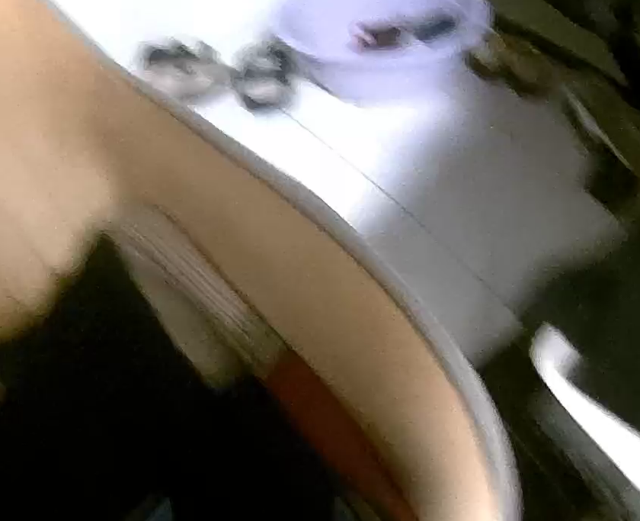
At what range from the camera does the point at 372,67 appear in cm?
113.7

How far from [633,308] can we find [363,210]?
80.8cm

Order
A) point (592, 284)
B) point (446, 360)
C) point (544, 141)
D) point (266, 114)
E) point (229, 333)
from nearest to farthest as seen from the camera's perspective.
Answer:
point (446, 360) < point (229, 333) < point (592, 284) < point (544, 141) < point (266, 114)

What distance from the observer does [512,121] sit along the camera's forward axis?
1.149 metres

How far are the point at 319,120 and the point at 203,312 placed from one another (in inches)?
40.89

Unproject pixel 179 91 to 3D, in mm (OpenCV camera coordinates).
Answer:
(-333, -426, 1337)

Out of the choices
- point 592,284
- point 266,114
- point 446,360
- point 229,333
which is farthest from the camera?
point 266,114

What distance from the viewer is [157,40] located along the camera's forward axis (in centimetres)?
144.0

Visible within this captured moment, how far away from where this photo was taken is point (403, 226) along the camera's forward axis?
105.7cm

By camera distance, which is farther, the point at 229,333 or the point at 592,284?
the point at 592,284

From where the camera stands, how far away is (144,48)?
4.705ft

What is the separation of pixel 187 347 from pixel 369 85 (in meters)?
1.028

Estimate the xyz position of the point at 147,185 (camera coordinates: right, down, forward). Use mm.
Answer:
(-90, -42, 292)

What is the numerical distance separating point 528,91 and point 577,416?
1083 millimetres

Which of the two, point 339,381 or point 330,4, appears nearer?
point 339,381

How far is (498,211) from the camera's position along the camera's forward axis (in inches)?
40.80

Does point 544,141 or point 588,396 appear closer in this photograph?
point 588,396

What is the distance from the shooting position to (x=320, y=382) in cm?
22.9

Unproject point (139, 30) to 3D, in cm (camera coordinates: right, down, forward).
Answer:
(-45.9, -63.6, 139.1)

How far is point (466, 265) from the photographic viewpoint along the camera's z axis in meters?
0.987

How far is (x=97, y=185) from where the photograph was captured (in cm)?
31.3

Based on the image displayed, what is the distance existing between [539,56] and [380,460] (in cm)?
126.2

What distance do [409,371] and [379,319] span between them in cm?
2.3
